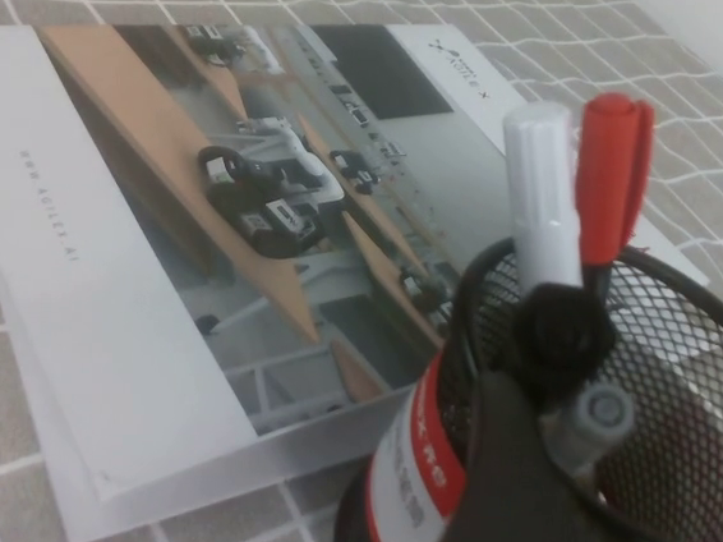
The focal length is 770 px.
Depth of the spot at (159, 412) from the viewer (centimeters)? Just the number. 22.1
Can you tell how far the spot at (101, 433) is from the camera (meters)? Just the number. 0.211
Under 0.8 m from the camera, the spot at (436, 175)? Yes.
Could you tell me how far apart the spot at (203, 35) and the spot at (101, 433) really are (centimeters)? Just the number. 21.6
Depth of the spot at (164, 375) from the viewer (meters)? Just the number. 0.230
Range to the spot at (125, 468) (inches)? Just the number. 8.1
